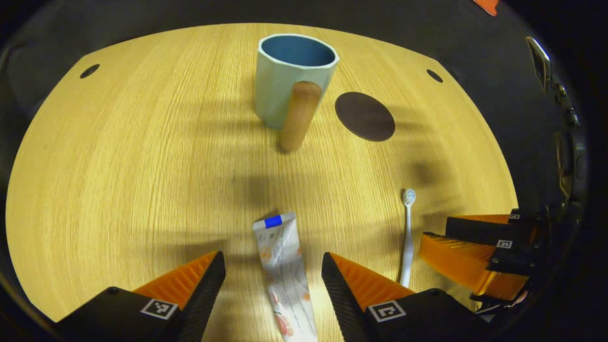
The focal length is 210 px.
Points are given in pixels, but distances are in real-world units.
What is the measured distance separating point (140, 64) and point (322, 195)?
42.2 cm

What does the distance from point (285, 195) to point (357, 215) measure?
0.274 ft

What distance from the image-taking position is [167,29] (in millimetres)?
324

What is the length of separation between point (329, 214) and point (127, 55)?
535 millimetres

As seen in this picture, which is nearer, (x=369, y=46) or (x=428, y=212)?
(x=428, y=212)

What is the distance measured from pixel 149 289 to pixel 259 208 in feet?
0.468

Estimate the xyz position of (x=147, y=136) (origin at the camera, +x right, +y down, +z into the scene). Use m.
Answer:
(-0.193, -0.050, 0.203)

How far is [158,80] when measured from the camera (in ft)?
0.800

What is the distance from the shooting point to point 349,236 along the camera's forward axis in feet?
0.689

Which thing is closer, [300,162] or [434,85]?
[300,162]

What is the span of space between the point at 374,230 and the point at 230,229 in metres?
0.157

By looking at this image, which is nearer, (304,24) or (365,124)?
(365,124)

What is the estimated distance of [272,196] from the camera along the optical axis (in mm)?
210

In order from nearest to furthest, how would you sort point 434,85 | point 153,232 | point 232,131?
point 153,232
point 232,131
point 434,85

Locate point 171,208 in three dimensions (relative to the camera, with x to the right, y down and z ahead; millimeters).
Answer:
(-134, 45, 177)

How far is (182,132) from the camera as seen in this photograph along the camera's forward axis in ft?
0.711

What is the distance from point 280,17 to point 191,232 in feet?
1.864

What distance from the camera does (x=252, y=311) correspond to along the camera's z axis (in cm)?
15.5

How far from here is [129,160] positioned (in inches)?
7.26

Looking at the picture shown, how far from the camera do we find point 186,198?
0.186 meters

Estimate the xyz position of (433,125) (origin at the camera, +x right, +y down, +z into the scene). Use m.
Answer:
(0.252, -0.095, 0.332)

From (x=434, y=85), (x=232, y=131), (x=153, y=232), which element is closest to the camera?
(x=153, y=232)

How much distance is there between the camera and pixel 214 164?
0.209m
